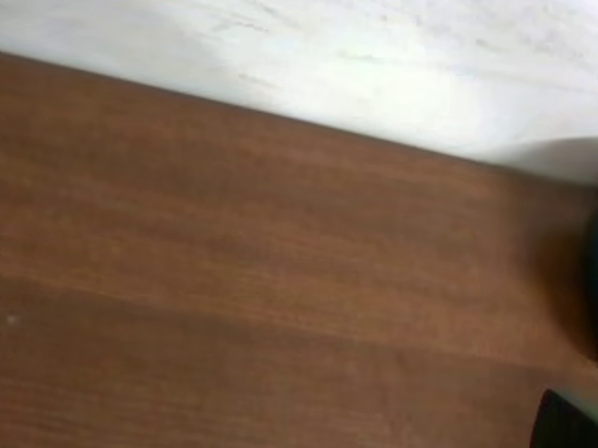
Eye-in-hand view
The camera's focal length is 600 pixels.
camera range to point (595,60) ... 14.6 inches
Euclidean point (302,128)–point (595,60) ... 7.3 inches
Euclidean distance point (37,211) to point (265,141) ... 6.2 inches
point (37,211) z-depth ... 13.5 inches
